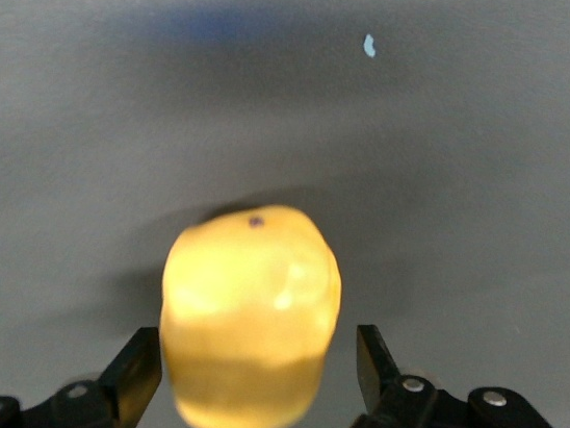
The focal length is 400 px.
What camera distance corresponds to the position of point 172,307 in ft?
0.388

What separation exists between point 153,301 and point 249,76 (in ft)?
0.326

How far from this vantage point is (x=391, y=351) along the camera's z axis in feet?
0.662

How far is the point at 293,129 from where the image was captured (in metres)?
0.141

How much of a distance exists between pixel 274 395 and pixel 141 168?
0.087 meters

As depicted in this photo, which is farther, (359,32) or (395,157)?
(395,157)

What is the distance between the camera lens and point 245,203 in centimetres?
15.2

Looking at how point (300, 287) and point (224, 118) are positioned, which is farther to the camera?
point (224, 118)

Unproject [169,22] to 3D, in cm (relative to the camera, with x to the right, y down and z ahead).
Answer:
(-3.5, -5.8, 12.0)

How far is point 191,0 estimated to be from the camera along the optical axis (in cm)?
11.8

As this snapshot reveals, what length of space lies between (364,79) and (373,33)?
0.048 feet

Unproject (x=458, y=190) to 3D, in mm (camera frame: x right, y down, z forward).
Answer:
(70, -10, 162)

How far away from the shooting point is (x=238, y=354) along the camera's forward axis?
4.59 inches

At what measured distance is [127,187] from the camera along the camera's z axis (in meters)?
0.143

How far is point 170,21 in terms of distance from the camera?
12.0cm

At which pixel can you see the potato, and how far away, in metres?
(251, 316), 0.113 metres

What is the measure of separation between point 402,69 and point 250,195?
69mm
